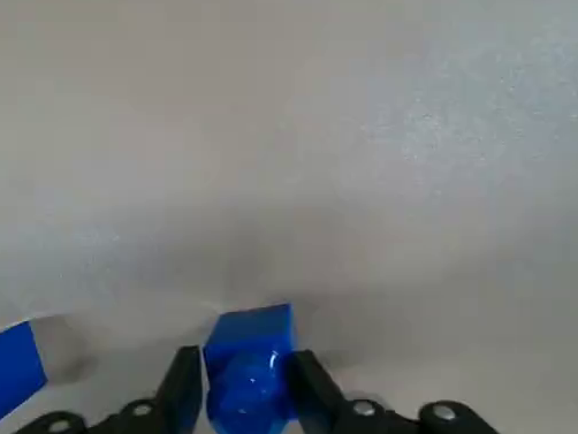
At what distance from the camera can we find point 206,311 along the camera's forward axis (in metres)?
0.190

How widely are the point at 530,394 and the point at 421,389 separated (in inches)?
1.69

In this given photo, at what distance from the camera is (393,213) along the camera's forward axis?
18.2 cm

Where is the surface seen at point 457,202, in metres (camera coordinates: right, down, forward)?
(0.068, -0.006, 0.180)

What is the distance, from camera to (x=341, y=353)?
18.8 cm

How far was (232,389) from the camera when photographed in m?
0.139

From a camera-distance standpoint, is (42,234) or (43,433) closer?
(43,433)

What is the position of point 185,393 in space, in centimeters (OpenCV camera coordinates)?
(-2.9, 5.0, 12.5)

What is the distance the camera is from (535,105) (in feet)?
0.577

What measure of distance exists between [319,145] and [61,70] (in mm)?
116

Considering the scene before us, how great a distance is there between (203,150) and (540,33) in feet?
0.464

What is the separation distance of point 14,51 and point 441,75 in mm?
182

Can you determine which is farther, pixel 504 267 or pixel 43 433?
pixel 504 267

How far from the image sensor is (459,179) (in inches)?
7.07

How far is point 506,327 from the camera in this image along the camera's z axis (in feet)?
0.598

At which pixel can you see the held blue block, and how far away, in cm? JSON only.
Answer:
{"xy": [250, 334], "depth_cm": 15.9}

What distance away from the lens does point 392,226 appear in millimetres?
183
